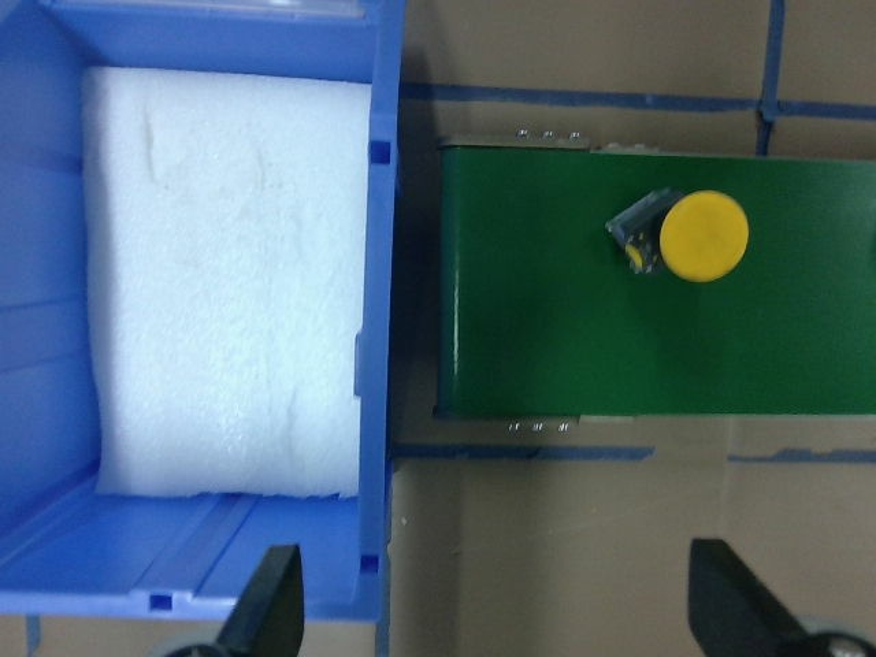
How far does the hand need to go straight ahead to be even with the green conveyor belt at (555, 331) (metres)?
~0.20 m

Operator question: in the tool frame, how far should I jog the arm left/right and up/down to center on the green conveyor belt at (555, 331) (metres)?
0.05 m to the right, 0.04 m up

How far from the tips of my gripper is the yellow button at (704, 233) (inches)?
~9 in

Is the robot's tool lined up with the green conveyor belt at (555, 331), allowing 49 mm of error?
Nope

